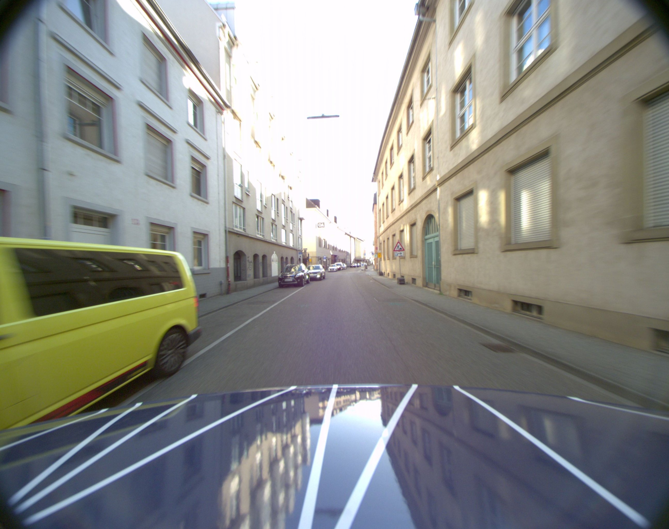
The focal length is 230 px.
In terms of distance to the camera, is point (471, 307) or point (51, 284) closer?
point (51, 284)

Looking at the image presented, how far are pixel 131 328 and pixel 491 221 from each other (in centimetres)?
859

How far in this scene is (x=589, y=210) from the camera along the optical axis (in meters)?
4.32

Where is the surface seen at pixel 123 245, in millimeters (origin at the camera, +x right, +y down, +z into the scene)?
(-5937, -594, 6567)

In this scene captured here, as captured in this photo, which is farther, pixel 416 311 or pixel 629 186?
pixel 416 311

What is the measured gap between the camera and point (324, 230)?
52.7m

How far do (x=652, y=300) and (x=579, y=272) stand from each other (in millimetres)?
1106

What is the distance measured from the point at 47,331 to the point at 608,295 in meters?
7.51

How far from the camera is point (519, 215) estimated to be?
244 inches

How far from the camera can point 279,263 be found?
22.2m

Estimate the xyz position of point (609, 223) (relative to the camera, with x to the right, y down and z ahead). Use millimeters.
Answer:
(4698, -751, 4030)

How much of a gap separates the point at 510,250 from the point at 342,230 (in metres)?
69.3

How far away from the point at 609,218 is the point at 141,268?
7468 mm

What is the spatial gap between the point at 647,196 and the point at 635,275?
1.22 meters

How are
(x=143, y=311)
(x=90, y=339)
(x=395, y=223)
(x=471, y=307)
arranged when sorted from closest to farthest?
(x=90, y=339)
(x=143, y=311)
(x=471, y=307)
(x=395, y=223)

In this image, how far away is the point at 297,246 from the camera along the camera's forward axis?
98.3 feet

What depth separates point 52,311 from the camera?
211cm

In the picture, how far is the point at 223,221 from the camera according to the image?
39.9ft

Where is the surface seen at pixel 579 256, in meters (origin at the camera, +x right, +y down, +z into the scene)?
(4.70, -0.21, 4.53)

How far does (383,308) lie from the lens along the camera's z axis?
887 cm

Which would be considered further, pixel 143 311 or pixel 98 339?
pixel 143 311

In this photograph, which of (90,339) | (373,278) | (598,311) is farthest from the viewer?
(373,278)

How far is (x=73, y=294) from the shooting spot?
2255 millimetres
